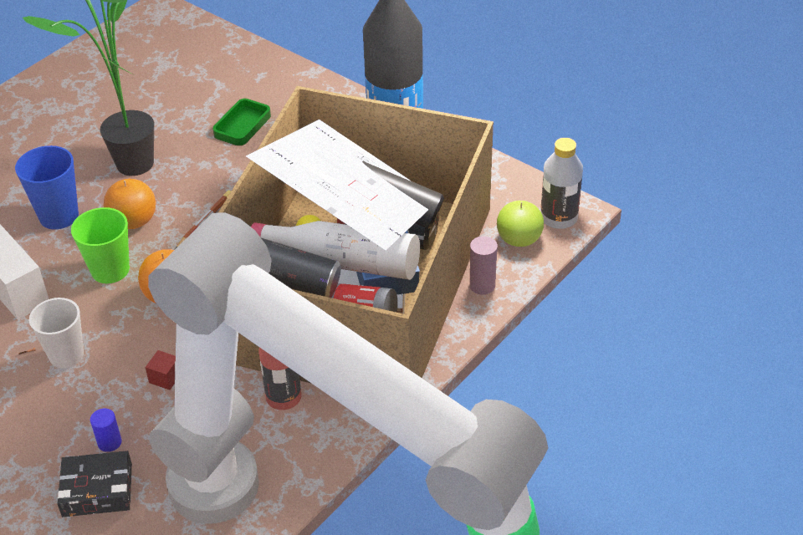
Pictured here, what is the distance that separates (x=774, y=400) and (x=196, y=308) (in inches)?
74.16

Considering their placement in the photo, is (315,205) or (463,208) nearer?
(463,208)

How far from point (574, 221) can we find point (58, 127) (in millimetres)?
860

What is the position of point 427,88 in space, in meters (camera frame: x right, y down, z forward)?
(0.075, -0.509, 3.646)

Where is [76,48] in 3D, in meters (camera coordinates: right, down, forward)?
(-0.575, -0.388, 2.272)

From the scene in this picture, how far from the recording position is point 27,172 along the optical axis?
191.3 cm

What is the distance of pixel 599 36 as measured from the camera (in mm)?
3808

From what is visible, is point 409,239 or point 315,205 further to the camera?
point 315,205

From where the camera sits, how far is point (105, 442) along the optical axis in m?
1.62

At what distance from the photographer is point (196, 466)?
4.850 feet

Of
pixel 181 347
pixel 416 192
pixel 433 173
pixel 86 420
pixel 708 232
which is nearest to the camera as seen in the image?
pixel 181 347

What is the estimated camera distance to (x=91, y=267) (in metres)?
1.83

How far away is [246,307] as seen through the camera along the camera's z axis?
1249mm

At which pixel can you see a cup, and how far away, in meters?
[103,243], 1.787 meters

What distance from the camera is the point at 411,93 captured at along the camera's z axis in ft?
6.33

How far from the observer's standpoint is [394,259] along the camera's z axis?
167.4 centimetres

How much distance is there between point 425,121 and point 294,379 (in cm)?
44.7

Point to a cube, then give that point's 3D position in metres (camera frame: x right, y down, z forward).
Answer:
(161, 369), at (-0.316, 0.135, 1.693)

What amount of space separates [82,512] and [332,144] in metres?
0.61
